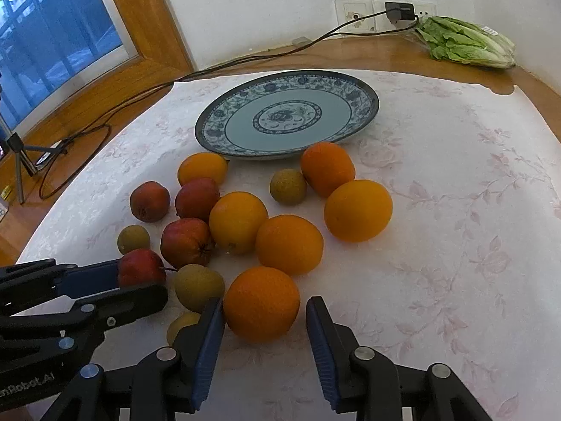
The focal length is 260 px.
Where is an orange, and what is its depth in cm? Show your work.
Location: (262, 299)
Edge pixels: (243, 338), (279, 270)
Span in pixels = sqrt((279 - 243)^2 + (338 - 270)^2) = 77 px
Physical span: about 3.4 cm
Distance = focal length * physical span / span in pixels = 260 * 3.4 / 77 = 11.5 cm
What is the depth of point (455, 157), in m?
0.161
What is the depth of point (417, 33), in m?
0.317
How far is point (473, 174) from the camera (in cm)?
14.8
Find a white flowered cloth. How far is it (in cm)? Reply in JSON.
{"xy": [485, 276], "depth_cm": 10.9}
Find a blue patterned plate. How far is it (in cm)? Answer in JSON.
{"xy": [274, 116], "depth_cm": 24.0}
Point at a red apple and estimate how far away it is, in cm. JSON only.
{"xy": [186, 239], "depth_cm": 14.1}
